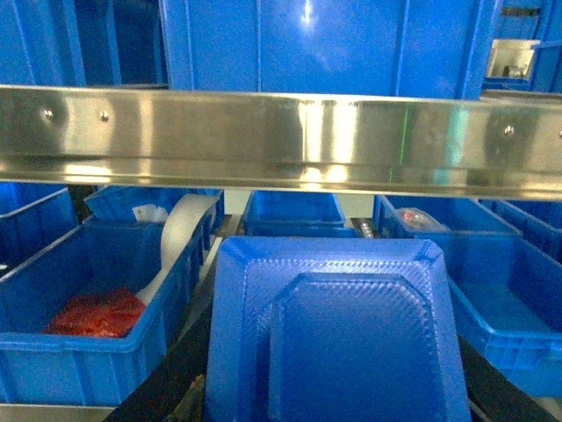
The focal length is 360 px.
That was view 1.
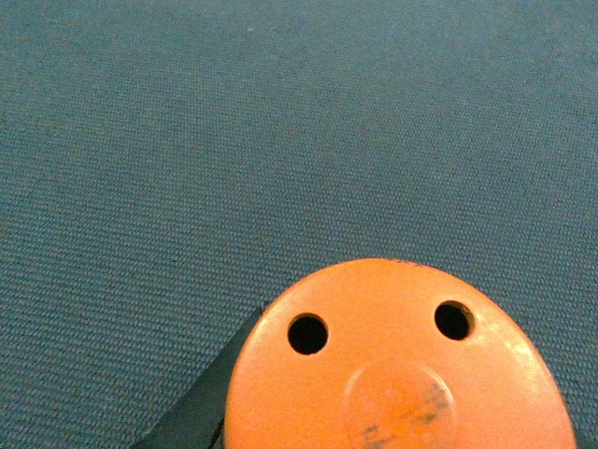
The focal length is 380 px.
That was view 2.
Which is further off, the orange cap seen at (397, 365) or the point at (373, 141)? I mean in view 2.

the point at (373, 141)

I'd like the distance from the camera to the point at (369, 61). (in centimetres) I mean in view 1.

34.7 cm

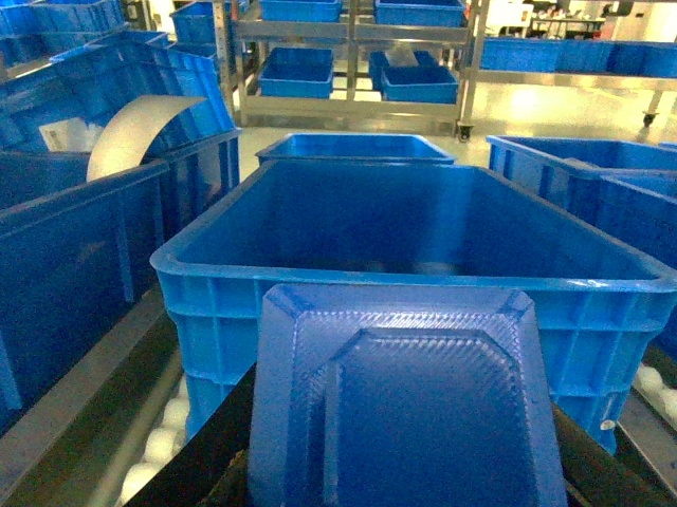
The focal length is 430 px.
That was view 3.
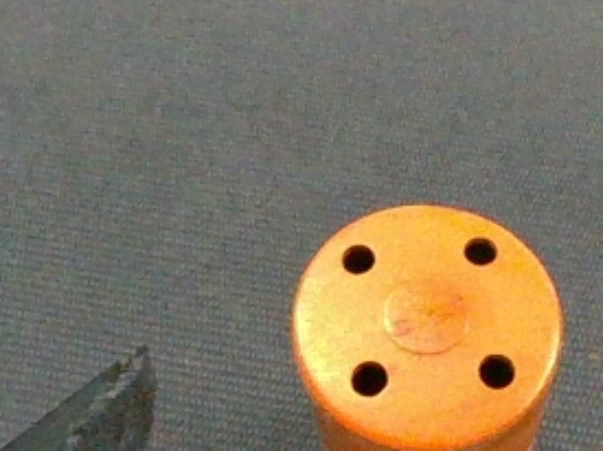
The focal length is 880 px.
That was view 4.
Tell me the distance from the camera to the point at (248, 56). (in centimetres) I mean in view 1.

34.4 cm

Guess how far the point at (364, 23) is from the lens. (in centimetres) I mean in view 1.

33.2 cm

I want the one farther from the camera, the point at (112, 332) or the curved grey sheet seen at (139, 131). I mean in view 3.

the curved grey sheet seen at (139, 131)

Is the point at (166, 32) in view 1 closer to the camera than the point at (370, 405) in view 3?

no

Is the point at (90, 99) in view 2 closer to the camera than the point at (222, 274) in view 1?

no

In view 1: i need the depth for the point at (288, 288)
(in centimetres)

6.4 cm

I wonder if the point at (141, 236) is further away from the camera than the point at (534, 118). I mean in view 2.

no

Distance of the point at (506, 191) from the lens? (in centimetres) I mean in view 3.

49.8 cm

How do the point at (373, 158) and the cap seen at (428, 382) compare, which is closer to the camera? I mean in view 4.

the cap seen at (428, 382)

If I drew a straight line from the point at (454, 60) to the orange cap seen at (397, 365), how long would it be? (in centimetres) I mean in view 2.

21.8 cm

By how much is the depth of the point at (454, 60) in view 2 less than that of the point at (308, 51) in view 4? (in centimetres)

7.4 cm

